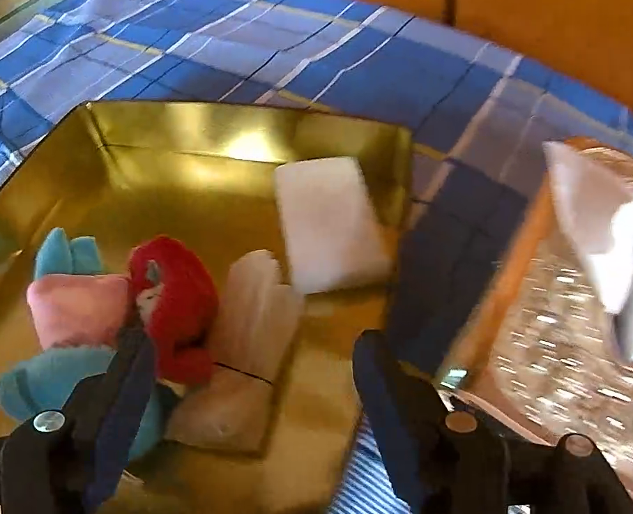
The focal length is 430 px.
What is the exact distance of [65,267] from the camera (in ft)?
0.756

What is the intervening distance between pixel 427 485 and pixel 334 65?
0.400 metres

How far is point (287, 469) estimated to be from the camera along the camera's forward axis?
0.201 meters

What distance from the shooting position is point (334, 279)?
0.811ft

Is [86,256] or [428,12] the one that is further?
[428,12]

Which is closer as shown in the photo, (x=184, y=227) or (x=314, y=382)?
(x=314, y=382)

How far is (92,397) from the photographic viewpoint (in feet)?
0.259

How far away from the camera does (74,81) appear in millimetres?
430

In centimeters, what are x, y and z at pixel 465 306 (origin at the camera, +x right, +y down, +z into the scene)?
(9.0, 3.0, 24.7)

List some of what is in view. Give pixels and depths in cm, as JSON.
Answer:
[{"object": "tissue box", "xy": [576, 350], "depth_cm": 12.4}, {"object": "plaid bed", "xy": [263, 43], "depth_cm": 43.2}]

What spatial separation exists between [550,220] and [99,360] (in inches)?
8.22

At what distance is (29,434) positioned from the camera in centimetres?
6.3

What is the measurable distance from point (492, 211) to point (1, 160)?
459 mm

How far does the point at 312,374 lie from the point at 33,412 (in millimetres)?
144

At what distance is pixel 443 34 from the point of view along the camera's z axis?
42.7 centimetres

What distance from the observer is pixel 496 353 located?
13.2 centimetres

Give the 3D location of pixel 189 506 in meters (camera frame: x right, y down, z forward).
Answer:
(-0.060, 0.131, 0.188)

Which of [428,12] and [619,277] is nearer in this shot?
[619,277]
